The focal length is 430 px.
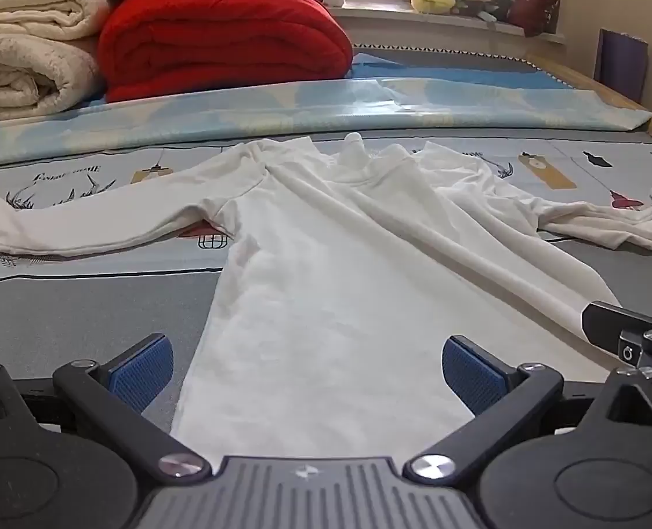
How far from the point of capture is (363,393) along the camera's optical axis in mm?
299

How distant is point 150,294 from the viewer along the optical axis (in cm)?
37.6

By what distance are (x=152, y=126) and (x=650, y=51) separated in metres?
1.616

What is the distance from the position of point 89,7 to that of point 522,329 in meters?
1.016

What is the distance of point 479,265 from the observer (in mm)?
400

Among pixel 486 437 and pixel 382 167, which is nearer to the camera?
pixel 486 437

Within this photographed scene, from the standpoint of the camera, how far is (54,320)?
33.8 cm

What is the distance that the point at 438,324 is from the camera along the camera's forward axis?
355 mm

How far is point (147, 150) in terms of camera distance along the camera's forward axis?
0.638m

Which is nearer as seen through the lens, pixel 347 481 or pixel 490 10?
pixel 347 481

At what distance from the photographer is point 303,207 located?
506mm

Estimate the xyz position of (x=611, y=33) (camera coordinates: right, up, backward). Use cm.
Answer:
(101.6, 78.1, -109.2)

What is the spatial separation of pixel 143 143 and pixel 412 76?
0.696m

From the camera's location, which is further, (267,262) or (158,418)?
(267,262)

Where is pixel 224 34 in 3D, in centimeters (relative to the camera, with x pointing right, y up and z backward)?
(-21.1, 48.0, -78.9)

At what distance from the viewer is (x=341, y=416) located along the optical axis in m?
0.282

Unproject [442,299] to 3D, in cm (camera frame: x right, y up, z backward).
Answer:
(10.6, -3.2, -37.9)

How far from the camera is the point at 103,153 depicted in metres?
0.625

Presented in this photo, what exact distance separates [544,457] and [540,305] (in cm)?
33.5

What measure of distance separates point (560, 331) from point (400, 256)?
0.572 ft

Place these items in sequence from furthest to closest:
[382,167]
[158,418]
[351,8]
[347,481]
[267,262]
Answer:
[351,8] → [382,167] → [267,262] → [158,418] → [347,481]

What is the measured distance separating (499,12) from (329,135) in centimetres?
120.4

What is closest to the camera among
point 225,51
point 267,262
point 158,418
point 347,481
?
point 347,481
